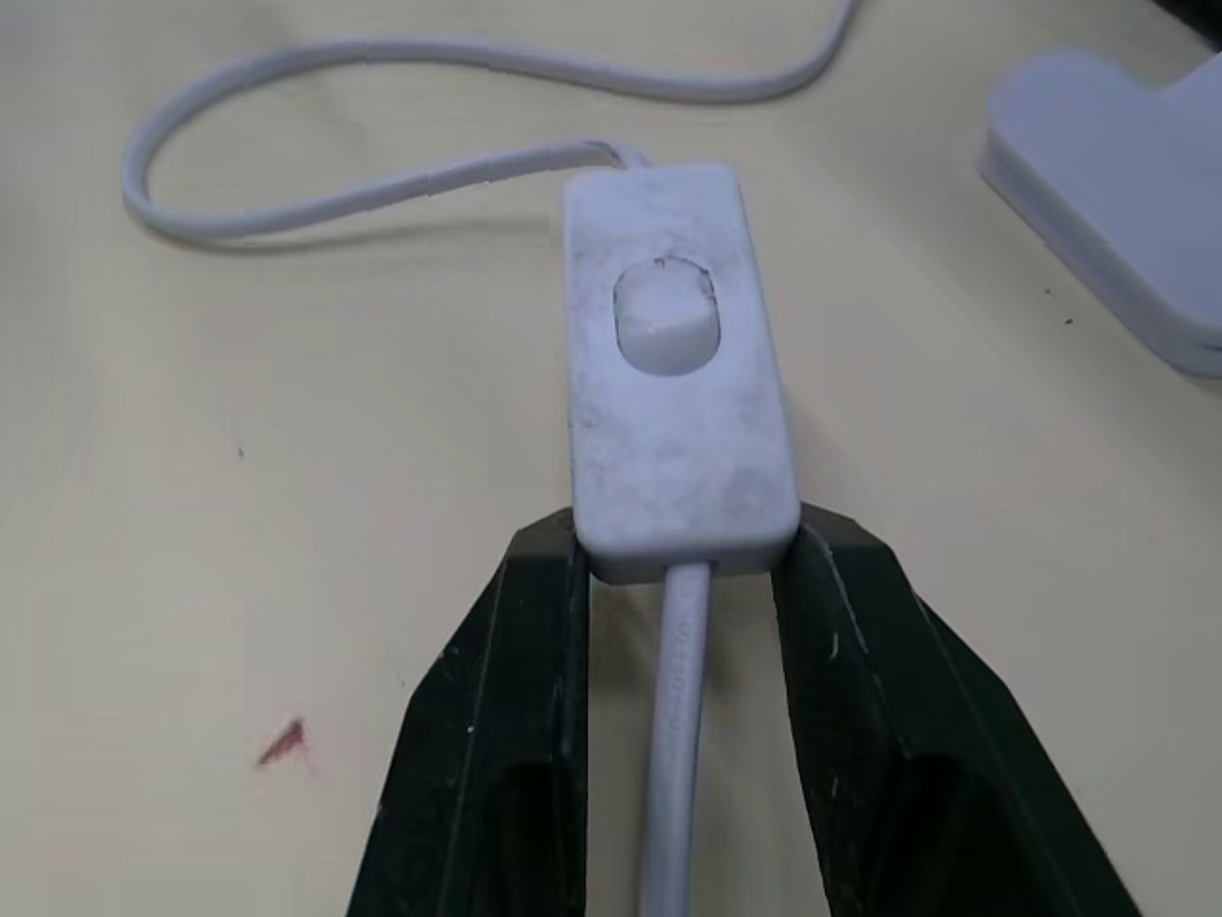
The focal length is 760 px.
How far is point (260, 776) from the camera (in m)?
0.10
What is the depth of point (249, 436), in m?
0.13
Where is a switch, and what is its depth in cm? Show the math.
Position in the image: (674, 365)
Endpoints: (570, 380), (776, 364)
Size in the image = sqrt((776 - 570)^2 + (380 - 364)^2) = 207 px
True size ≈ 2.4 cm
Distance = focal length * true size / size in the image = 760 * 2.4 / 207 = 8.8 cm
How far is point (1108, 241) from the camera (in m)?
0.14
